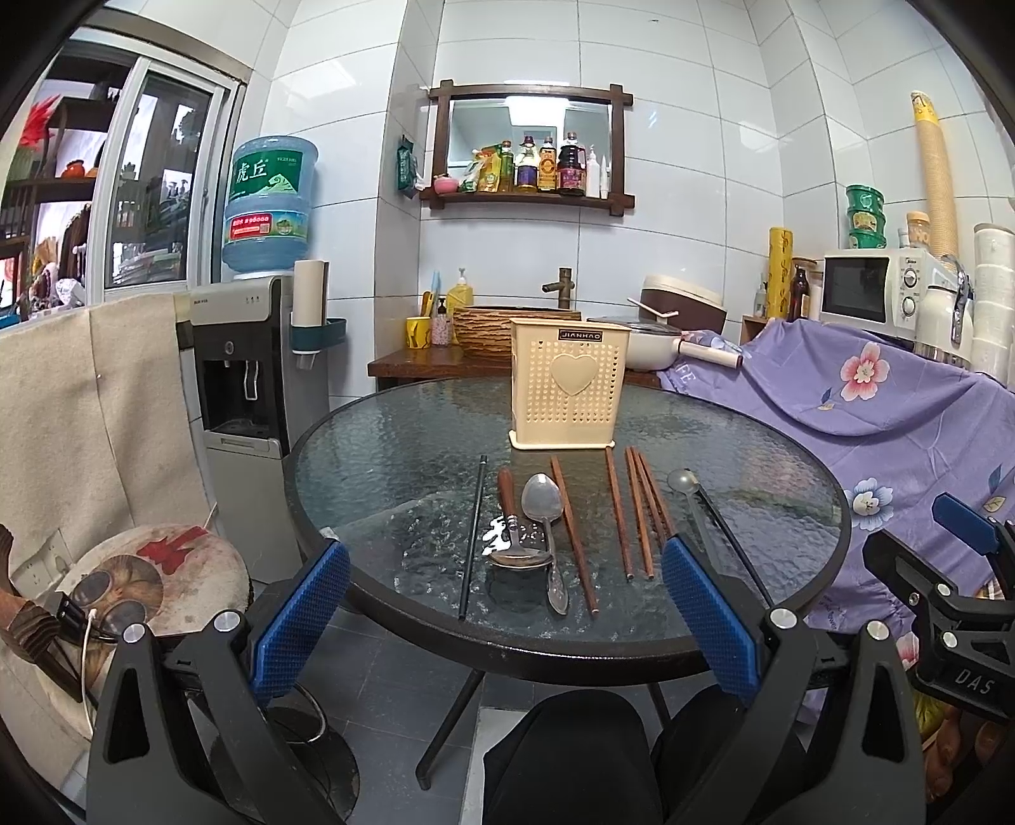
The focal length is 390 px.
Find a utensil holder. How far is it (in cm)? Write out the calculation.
Pixel: (566, 384)
Opposite edges: (512, 384), (622, 385)
Size in pixels = √((622 − 512)² + (385 − 384)²) = 110 px
Physical size ≈ 13.7 cm
Distance = focal length × physical size / size in pixels = 390 × 13.7 / 110 = 48.6 cm
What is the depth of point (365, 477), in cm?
39.4
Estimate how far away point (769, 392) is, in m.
0.82
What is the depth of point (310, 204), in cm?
87.7
